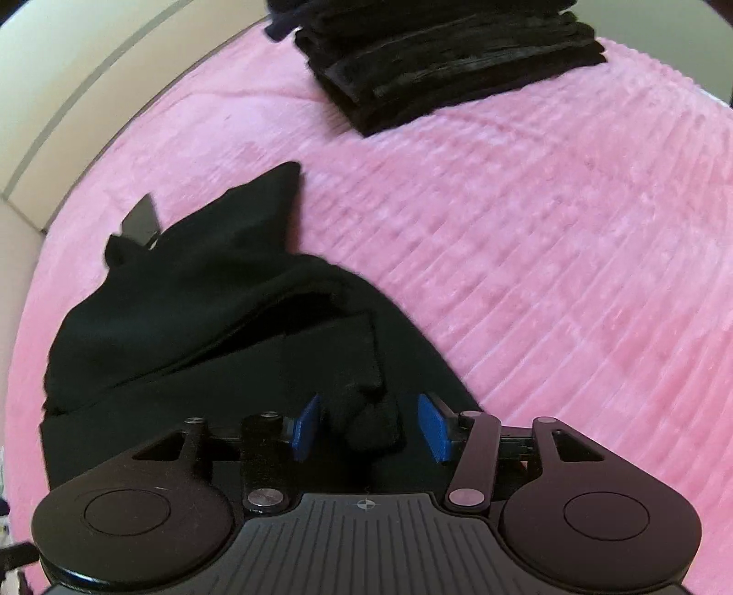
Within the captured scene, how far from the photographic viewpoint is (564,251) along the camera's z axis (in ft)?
0.620

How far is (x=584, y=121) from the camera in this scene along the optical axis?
22.7 cm

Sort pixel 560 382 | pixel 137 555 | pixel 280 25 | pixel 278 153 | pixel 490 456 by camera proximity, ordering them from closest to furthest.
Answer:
pixel 137 555 < pixel 490 456 < pixel 560 382 < pixel 280 25 < pixel 278 153

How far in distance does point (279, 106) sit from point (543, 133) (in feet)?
1.198

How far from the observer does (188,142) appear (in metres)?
0.492

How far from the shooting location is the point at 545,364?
0.544 feet

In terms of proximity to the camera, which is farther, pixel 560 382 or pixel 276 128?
pixel 276 128

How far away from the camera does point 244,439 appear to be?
7.8 centimetres

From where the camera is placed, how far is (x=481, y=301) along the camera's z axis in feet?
0.654

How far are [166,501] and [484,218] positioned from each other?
238 mm

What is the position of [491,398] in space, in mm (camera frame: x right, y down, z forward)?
(71, 48, 170)

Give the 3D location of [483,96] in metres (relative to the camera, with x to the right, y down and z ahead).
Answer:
(0.127, -0.222, 0.288)

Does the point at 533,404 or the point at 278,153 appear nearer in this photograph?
the point at 533,404

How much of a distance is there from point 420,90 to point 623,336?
0.285 meters

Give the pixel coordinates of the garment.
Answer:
[183, 347]

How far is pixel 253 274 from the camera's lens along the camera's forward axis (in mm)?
258

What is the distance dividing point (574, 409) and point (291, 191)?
287 mm

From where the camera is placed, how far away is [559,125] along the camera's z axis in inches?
9.25
